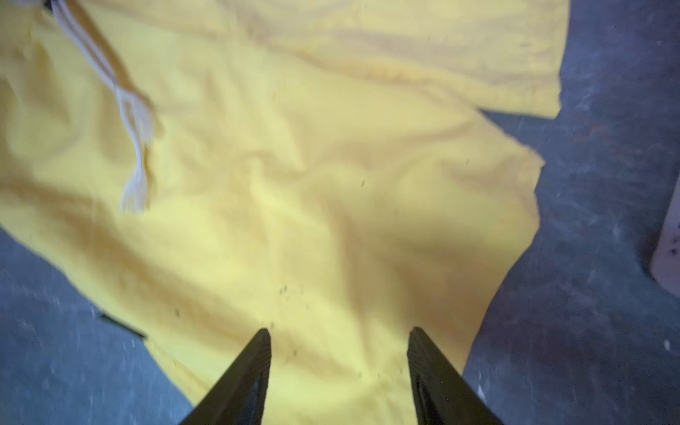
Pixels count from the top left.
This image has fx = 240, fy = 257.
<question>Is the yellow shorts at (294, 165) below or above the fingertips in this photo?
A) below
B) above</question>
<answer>B) above</answer>
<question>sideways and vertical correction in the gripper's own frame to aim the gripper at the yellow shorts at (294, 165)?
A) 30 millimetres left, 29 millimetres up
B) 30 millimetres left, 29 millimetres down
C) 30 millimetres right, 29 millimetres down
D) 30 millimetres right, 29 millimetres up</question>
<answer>A) 30 millimetres left, 29 millimetres up</answer>
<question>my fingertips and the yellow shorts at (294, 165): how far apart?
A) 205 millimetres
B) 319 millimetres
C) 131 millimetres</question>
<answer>C) 131 millimetres</answer>
